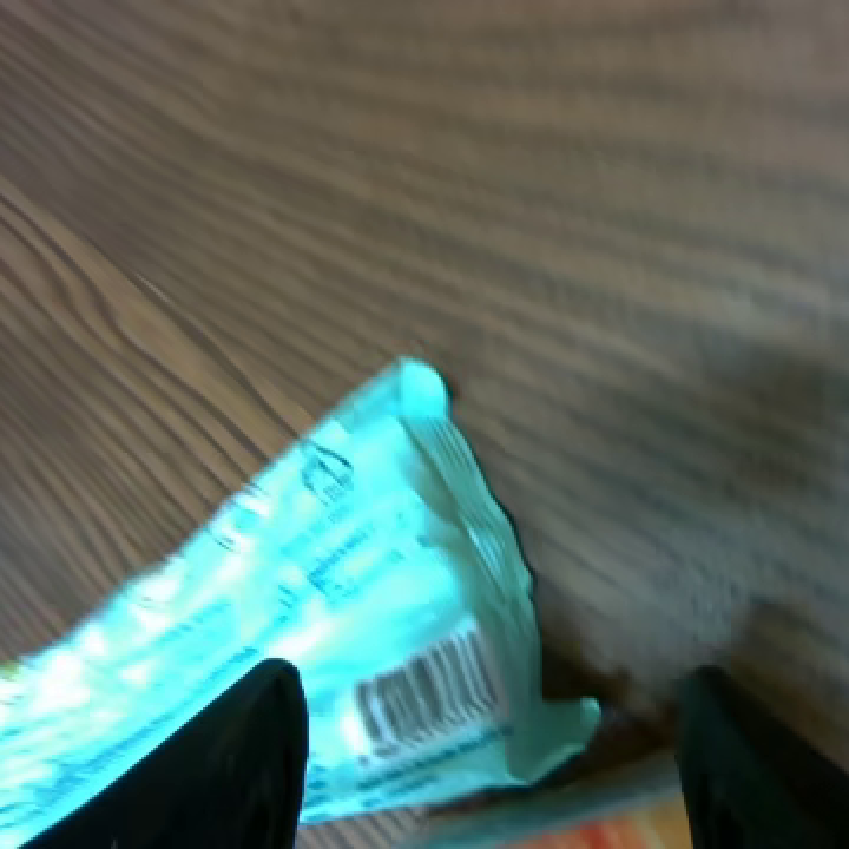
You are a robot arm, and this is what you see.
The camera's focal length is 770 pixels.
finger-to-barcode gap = 3.9 centimeters
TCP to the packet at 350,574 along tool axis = 4.1 centimeters
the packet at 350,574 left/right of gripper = Left
